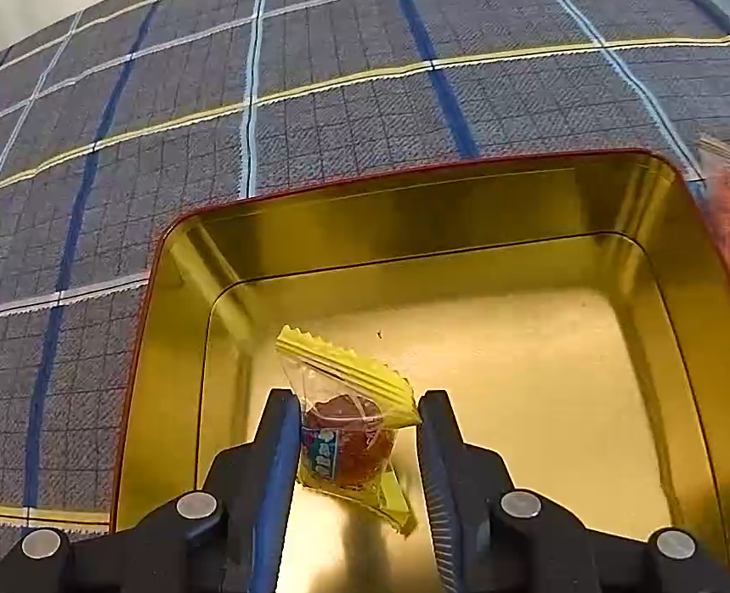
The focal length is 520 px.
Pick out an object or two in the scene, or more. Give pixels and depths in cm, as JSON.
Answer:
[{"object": "plaid cloth", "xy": [364, 61], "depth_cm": 27.8}, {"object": "gold tin", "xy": [533, 223], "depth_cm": 18.3}]

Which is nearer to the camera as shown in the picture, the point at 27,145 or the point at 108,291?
the point at 108,291

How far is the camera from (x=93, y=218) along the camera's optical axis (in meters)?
0.252

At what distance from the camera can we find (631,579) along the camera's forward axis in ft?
0.211

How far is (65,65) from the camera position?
1.210ft

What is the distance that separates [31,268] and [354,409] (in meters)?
0.218

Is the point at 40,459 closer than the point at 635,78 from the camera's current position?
Yes

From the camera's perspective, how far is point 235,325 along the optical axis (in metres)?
0.197

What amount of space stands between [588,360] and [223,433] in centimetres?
13.0

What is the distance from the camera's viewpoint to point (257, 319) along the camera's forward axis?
199 mm

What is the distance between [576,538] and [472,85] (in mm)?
234

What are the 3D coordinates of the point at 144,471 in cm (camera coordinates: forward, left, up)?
(13.8, 6.4, -5.2)

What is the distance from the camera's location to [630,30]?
262mm

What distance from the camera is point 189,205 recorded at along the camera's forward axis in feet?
0.793

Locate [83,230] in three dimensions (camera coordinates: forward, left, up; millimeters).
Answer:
(249, 150, 34)

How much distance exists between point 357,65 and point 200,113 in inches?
3.74

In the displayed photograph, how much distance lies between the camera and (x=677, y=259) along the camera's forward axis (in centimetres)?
15.1

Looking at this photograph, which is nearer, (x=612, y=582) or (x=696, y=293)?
(x=612, y=582)
